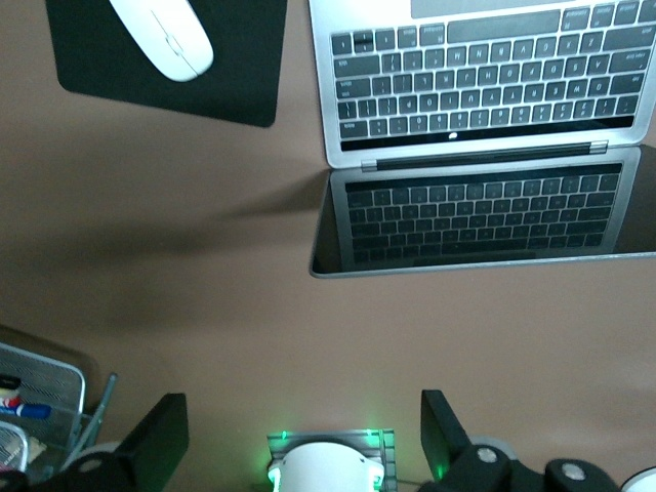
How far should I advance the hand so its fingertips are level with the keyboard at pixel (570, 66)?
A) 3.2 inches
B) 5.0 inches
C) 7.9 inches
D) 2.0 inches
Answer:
C
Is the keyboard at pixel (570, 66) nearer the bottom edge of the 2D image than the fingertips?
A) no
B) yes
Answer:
A
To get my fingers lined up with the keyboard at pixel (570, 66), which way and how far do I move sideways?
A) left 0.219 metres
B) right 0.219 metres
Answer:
B
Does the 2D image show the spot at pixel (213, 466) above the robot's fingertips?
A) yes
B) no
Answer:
B
